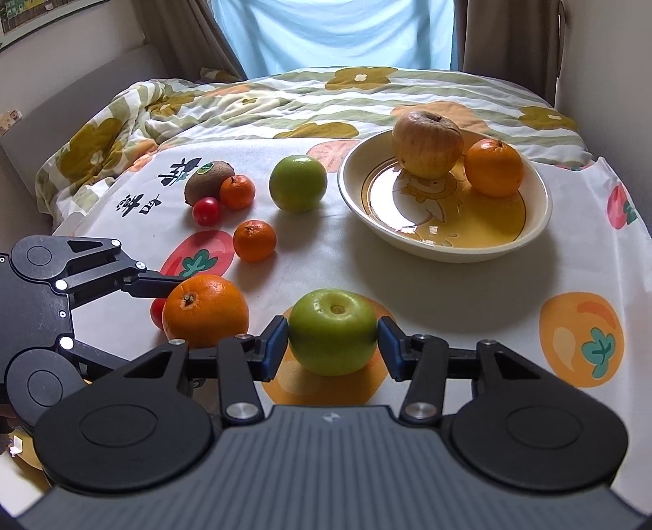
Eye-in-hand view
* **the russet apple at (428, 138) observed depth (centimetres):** 25
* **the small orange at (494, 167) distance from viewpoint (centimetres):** 23
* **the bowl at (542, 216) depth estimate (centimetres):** 20
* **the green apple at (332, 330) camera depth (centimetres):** 13
